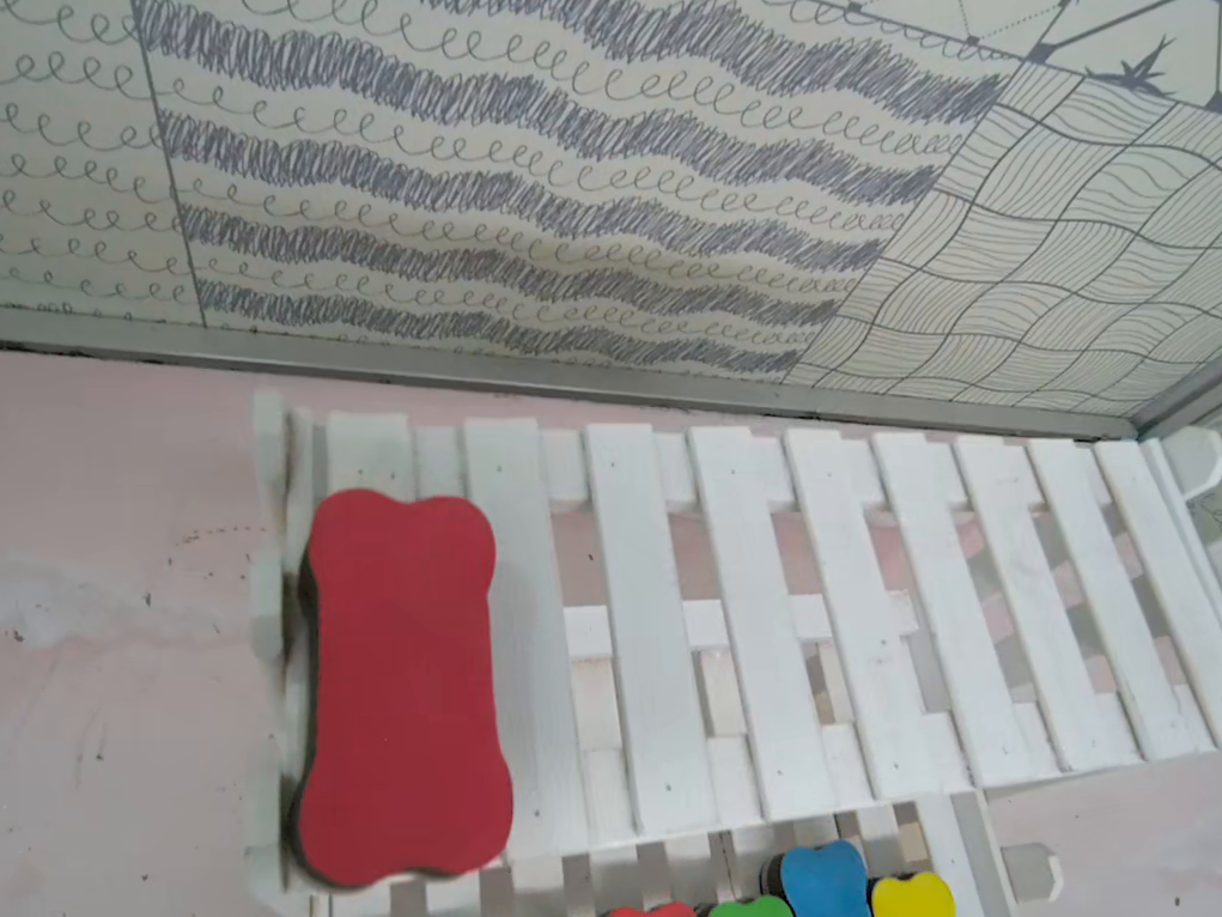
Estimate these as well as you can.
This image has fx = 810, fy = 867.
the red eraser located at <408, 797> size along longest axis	67 mm
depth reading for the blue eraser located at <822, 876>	320 mm
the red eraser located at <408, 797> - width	33 mm
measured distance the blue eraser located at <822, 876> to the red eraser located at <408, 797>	225 mm
